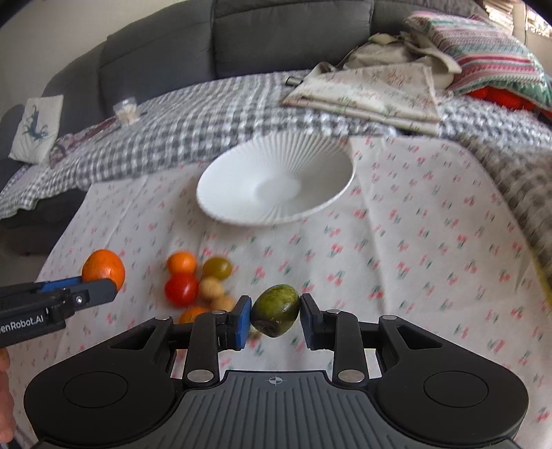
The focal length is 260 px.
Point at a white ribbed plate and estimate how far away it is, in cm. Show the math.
Pixel: (284, 177)
Edges: (197, 200), (351, 158)
Span in pixels = √((351 − 197)² + (200 − 158)²) = 160 px
True span ≈ 21.3 cm
Depth = focal length × true span / span in pixels = 260 × 21.3 / 160 = 34.6 cm
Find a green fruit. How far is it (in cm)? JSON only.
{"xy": [275, 312], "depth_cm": 12.4}
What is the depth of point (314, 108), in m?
0.443
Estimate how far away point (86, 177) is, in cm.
51.3
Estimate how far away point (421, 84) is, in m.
0.421
